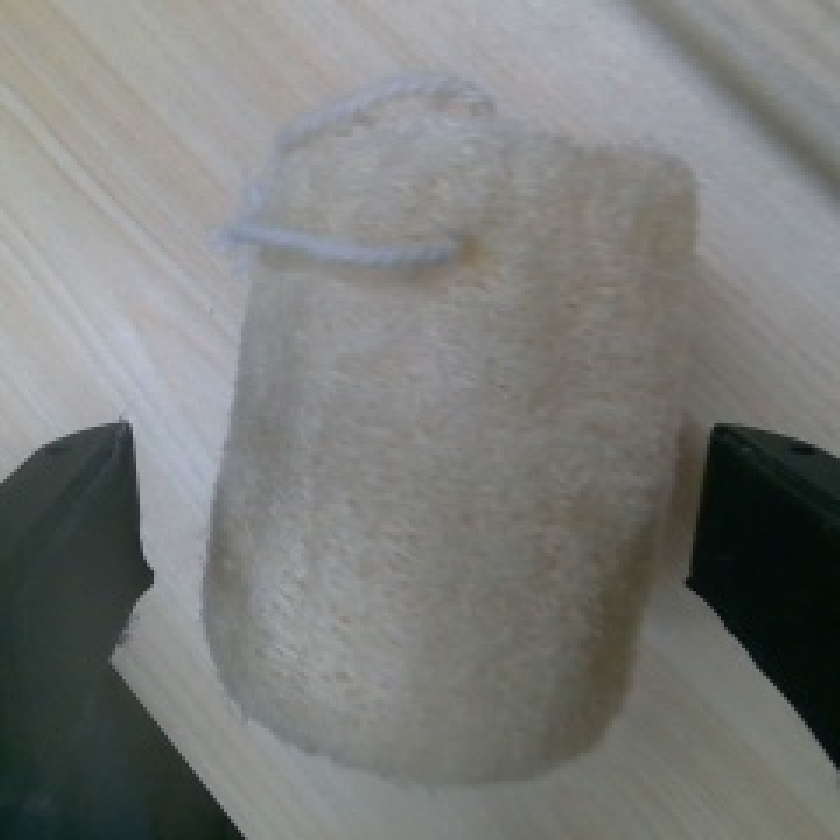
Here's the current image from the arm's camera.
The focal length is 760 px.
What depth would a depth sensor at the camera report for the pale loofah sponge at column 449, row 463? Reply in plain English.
About 8.7 centimetres.
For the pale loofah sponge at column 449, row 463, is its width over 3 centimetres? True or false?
true
